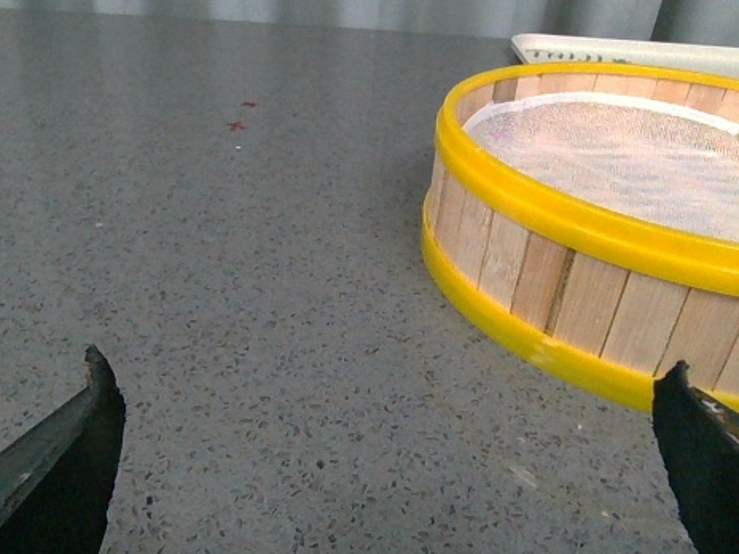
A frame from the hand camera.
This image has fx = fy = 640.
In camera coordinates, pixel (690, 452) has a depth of 9.4 cm.
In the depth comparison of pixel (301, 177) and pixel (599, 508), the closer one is pixel (599, 508).
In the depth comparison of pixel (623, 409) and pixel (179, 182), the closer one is pixel (623, 409).
